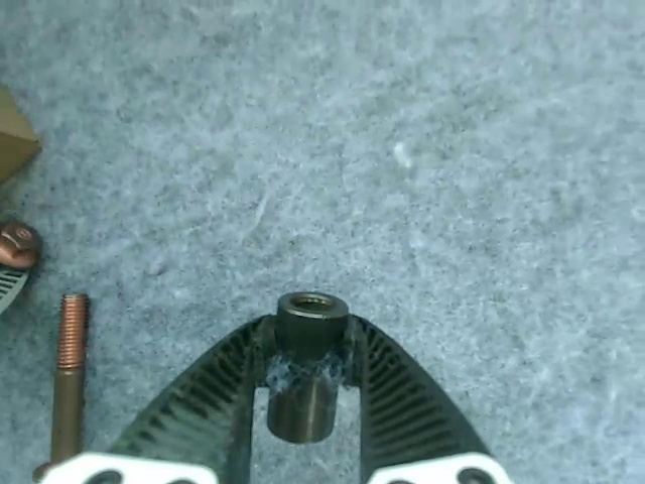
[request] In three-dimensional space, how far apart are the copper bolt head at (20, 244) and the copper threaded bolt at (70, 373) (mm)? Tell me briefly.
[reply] About 53 mm apart.
